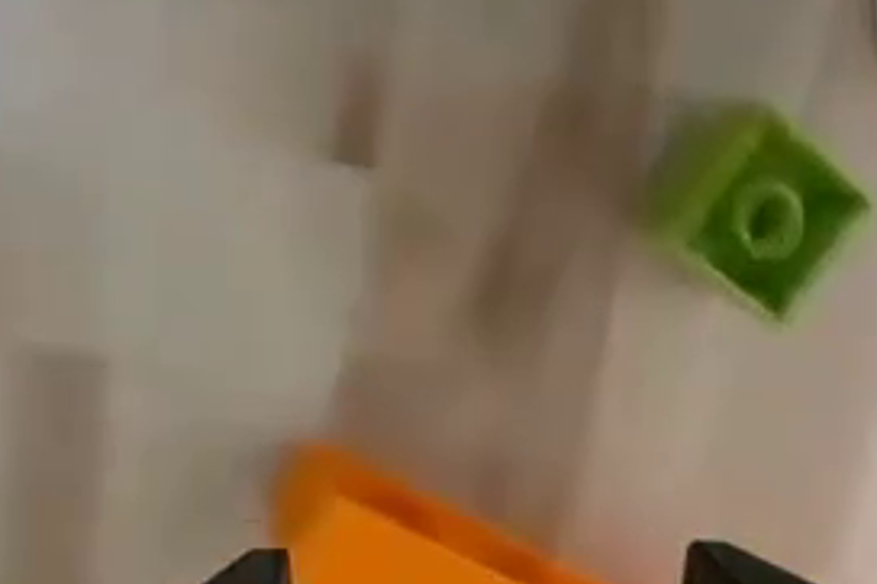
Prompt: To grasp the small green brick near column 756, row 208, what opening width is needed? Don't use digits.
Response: four centimetres

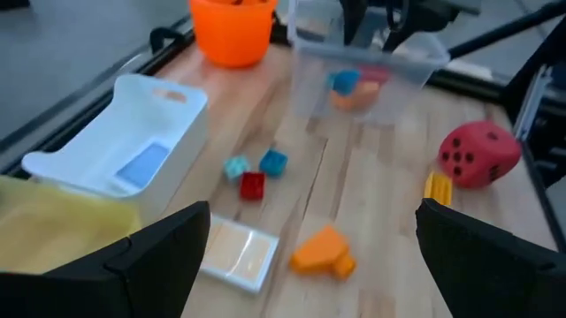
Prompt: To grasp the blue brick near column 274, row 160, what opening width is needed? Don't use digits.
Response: four centimetres

